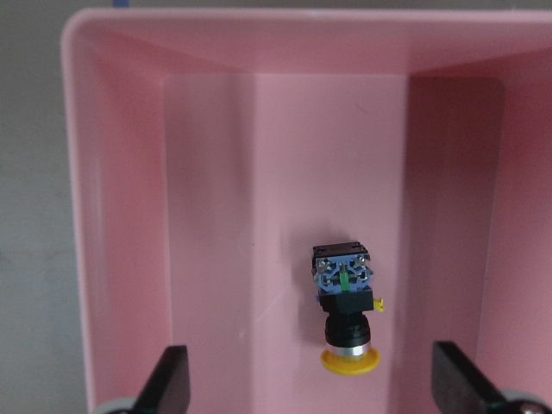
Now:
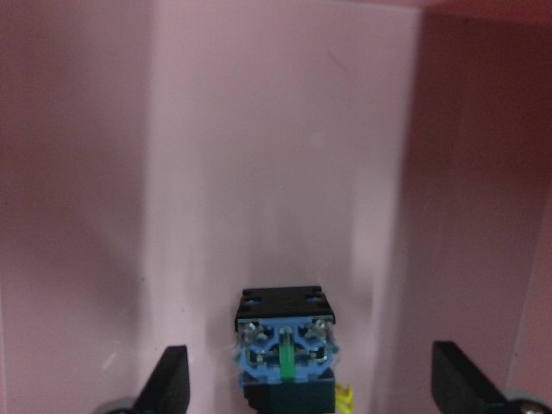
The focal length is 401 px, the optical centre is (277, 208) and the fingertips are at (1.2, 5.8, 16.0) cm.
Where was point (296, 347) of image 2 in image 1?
[349, 273]
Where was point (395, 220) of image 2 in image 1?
[402, 200]
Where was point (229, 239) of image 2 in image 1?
[303, 218]
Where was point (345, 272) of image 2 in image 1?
[373, 232]
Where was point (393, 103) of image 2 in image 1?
[396, 130]
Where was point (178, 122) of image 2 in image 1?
[271, 152]
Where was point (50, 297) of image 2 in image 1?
[200, 258]
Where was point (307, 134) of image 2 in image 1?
[347, 152]
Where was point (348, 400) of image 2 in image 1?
[381, 304]
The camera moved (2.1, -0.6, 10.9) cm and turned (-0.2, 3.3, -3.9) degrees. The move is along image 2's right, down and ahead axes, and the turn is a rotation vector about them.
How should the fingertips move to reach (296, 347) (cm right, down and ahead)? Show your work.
Same point in image 1: (349, 273)
Lens distortion: small
Without the rotation = (349, 273) rotated by (0.2, -3.3, 3.9) degrees = (321, 275)
Disparity in y = 275 - 347 = -72 px
Pixels from centre = 275 - 208 = 67 px
Depth = (focal length * move down - pixels from centre * move ahead) / disparity = (401 * (-0.6) - 67 * 10.9) / (-72) = (-240.6 - 730.3) / (-72) = -970.9 / (-72) = 13.5 cm
Right of the camera = (x - centre x) * depth / focal length = (296 - 277) * 13.5 / 401 = 0.6 cm
Down from the camera = (y - centre y) * depth / focal length = (347 - 208) * 13.5 / 401 = 4.7 cm
From the fingertips = (right, down, depth) - fingertips = (0.6, 4.7, 13.5) - (1.2, 5.8, 16.0) = (-0.6, -1.1, -2.5) cm
Between the fingers? maybe
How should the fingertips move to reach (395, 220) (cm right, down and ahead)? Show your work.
Same point in image 1: (402, 200)
Lens distortion: small, but there's too little parallax to triangulate reliably
Depth by eye ≈ 16.0 cm
Right of the camera = (x - centre x) * depth / focal length = (395 - 277) * 16.0 / 401 = 4.7 cm
Down from the camera = (y - centre y) * depth / focal length = (220 - 208) * 16.0 / 401 = 0.5 cm
From the fingertips = (right, down, depth) - fingertips = (4.7, 0.5, 16.0) - (1.2, 5.8, 16.0) = (3.5, -5.3, 0.0) cm
Between the fingers? no
